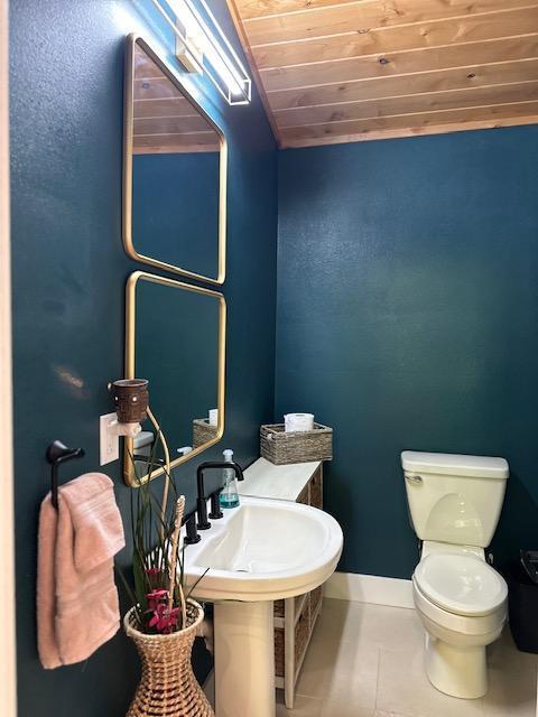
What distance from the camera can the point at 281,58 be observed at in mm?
2064

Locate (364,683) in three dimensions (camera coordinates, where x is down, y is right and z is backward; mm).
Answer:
(1358, 400, -1943)

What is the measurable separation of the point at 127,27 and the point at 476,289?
195 centimetres

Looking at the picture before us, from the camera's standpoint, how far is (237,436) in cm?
208

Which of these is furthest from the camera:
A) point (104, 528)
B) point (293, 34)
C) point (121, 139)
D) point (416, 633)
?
point (416, 633)

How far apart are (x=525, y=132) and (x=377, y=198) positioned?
0.77 metres

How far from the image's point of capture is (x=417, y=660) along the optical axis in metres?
2.09

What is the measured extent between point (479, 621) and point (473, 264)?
1.63m

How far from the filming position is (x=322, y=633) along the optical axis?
7.47 feet

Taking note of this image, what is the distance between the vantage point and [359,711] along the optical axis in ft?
5.90

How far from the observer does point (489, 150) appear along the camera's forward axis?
2373 mm

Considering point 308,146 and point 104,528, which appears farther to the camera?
point 308,146

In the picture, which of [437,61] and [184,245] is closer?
[184,245]

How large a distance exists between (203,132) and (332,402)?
1.53 m

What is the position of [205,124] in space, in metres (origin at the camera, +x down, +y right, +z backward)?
(-0.82, -0.22, -1.63)

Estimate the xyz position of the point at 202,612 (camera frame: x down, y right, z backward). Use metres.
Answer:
(0.63, -0.16, -1.15)

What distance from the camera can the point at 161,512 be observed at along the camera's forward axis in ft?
4.18

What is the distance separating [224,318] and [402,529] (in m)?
1.56

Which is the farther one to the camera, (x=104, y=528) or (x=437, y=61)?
(x=437, y=61)

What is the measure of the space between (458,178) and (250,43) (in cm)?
122

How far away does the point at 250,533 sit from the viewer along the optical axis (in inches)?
66.6

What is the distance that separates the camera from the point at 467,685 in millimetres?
1884

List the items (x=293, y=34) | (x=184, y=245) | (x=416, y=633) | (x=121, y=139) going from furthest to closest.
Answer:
(x=416, y=633) → (x=293, y=34) → (x=184, y=245) → (x=121, y=139)
